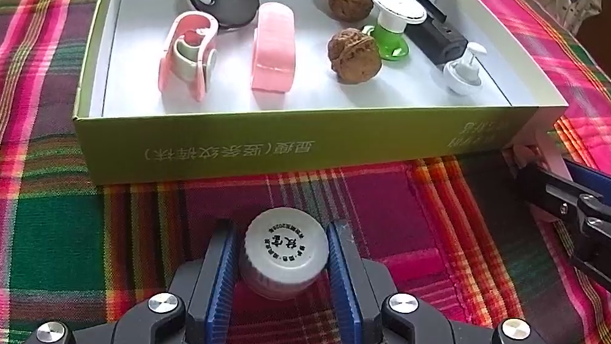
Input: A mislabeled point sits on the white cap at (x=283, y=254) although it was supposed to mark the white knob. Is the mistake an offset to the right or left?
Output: left
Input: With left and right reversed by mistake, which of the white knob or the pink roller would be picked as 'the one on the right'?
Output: the pink roller
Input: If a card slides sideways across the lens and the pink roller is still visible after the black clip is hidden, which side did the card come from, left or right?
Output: right
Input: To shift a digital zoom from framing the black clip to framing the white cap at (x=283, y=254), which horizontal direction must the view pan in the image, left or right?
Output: left
